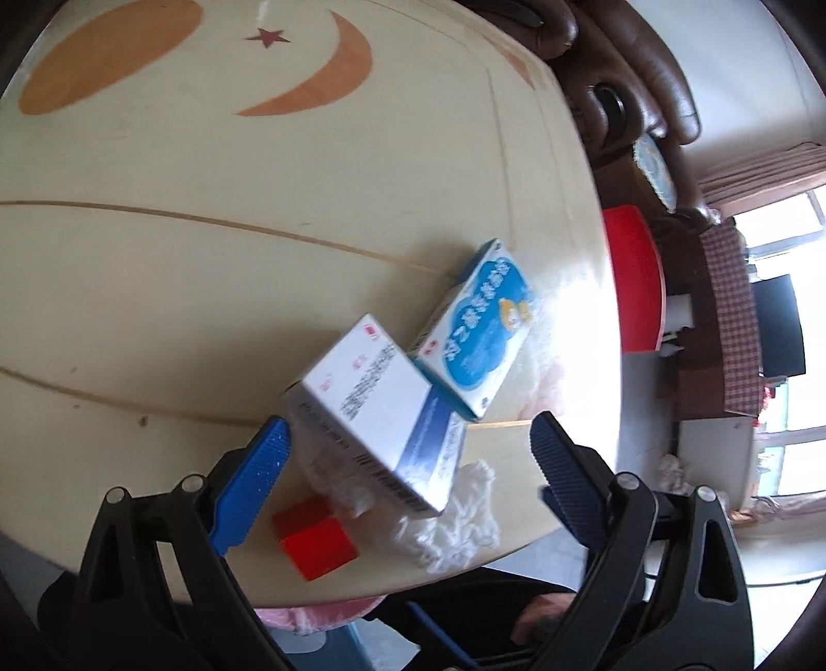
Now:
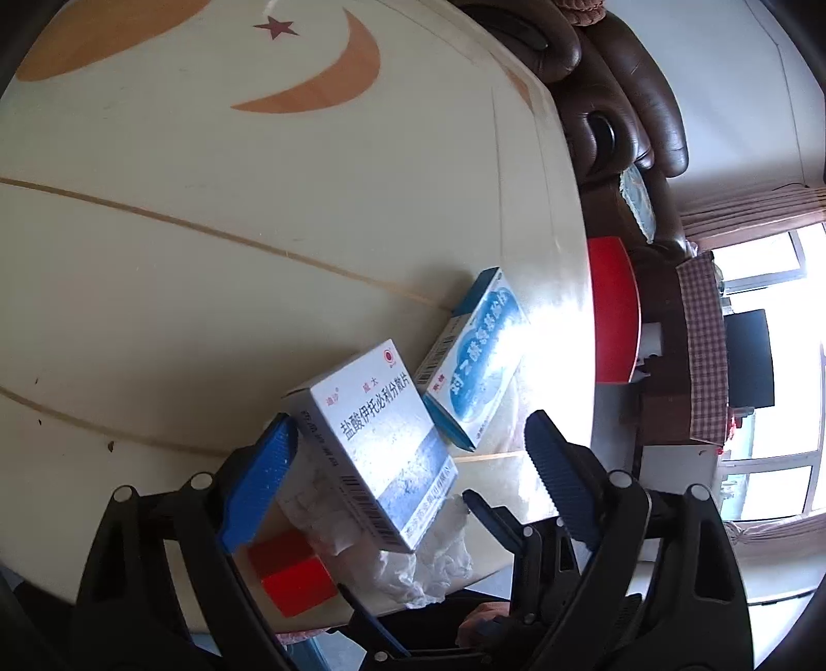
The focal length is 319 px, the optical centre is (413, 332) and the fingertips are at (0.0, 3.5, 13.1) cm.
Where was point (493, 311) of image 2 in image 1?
[492, 280]
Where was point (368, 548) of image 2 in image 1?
[388, 512]
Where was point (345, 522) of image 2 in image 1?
[363, 486]
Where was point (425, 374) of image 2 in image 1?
[419, 340]
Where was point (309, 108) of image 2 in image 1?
[307, 107]
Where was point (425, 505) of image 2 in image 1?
[440, 470]
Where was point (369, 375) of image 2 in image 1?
[358, 353]
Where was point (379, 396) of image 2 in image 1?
[371, 371]
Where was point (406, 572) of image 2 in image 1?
[425, 535]
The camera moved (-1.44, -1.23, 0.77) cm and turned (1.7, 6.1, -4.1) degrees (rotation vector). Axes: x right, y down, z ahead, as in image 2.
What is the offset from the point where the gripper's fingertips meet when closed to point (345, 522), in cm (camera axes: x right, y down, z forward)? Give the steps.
In image 1: (363, 486)
Lens distortion: too large to triangulate
Estimated depth: about 11.5 cm
Right of the camera: about -2.9 cm
Down from the camera: about 8.0 cm
From the fingertips = (right, down, depth) - fingertips = (-2.9, 8.0, 11.5) - (0.0, 3.5, 13.1) = (-2.9, 4.5, -1.6) cm
Would closing now pinch that exact spot? no
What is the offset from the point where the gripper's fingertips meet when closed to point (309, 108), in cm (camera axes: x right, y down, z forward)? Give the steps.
In image 1: (307, 107)
Lens distortion: noticeable, but triangulation still works here
With the camera's turn undone = (307, 107) rotated by (-1.7, -6.1, 4.1) degrees = (287, 104)
Disparity in x = 287 - 309 = -22 px
Pixels from centre = 287 - 413 = -126 px
Depth = (focal length * move right - pixels from centre * move ahead) / disparity = (319 * (-1.44) - (-126) * 0.77) / (-22) = (-459.36 - (-97.02)) / (-22) = -362.34 / (-22) = 16.5 cm
Right of the camera: about -6.9 cm
Down from the camera: about -15.0 cm
From the fingertips = (right, down, depth) - fingertips = (-6.9, -15.0, 16.5) - (0.0, 3.5, 13.1) = (-6.9, -18.5, 3.4) cm
Would closing now pinch that exact spot? no
